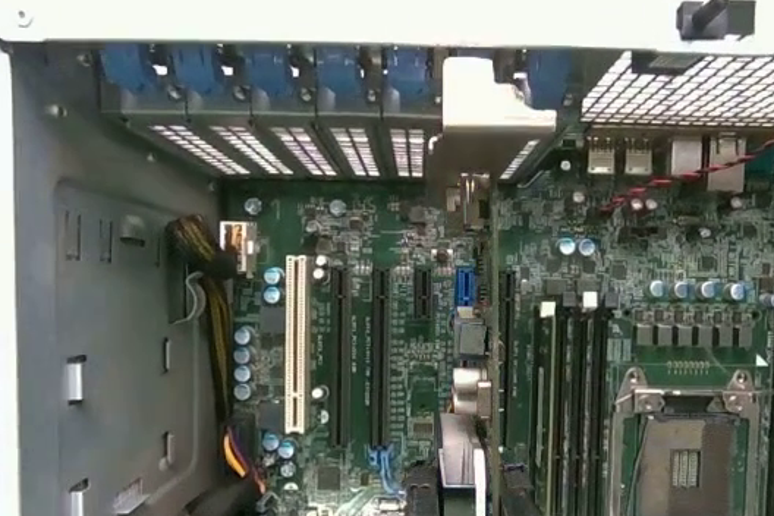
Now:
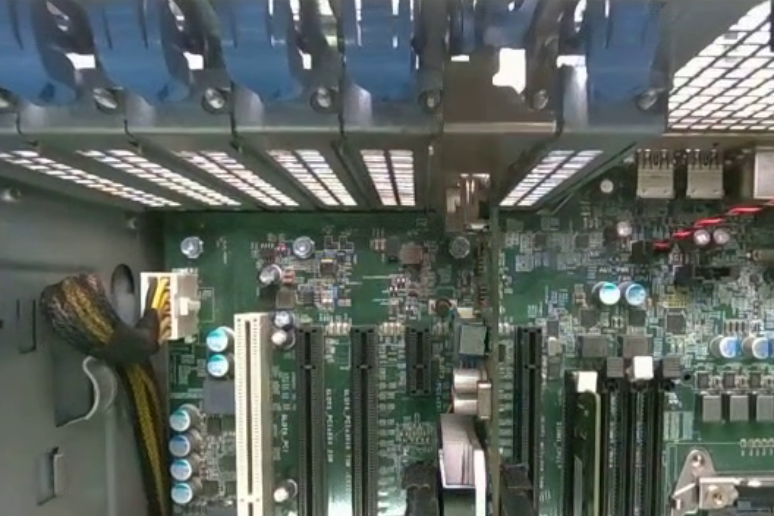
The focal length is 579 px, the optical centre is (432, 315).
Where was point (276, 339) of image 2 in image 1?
[316, 275]
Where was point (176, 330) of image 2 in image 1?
[245, 264]
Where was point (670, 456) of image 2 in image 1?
[613, 373]
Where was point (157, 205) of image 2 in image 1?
[230, 173]
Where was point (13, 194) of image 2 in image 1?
[153, 156]
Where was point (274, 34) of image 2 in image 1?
[348, 58]
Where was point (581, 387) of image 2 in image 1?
[543, 314]
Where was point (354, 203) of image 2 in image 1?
[377, 173]
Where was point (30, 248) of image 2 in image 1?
[158, 195]
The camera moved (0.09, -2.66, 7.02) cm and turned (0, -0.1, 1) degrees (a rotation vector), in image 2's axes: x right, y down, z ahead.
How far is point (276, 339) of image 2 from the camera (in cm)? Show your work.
In image 1: (316, 275)
Lens distortion: small
Without the rotation = (316, 275) rotated by (0, 0.1, -1) degrees = (316, 277)
Disparity in y = 277 - 339 = -62 px
Pixels from centre = 277 - 315 = -38 px
Depth = (focal length * move down - pixels from centre * move ahead) / disparity = (579 * (-2.66) - (-38) * 7.02) / (-62) = (-1540.14 - (-266.76)) / (-62) = -1273.38 / (-62) = 20.5 cm
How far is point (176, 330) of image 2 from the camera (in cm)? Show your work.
In image 1: (245, 264)
Lens distortion: small
Without the rotation = (245, 264) rotated by (0, 0.1, -1) degrees = (245, 267)
Disparity in x = 245 - 176 = 69 px
Pixels from centre = 245 - 432 = -187 px
Depth = (focal length * move right - pixels from centre * move ahead) / disparity = (579 * 0.09 - (-187) * 7.02) / 69 = (52.11 - (-1312.74)) / 69 = 1364.85 / 69 = 19.8 cm
